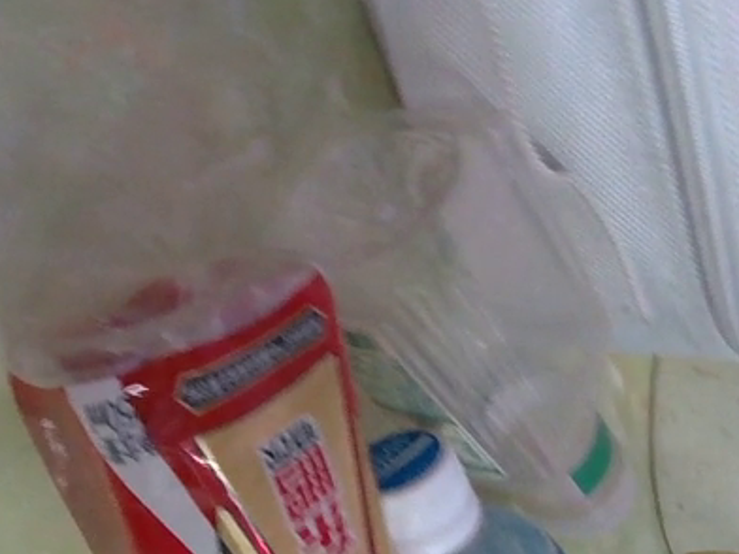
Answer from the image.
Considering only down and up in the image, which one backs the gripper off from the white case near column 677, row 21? down
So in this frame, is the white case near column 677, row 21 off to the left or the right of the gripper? right
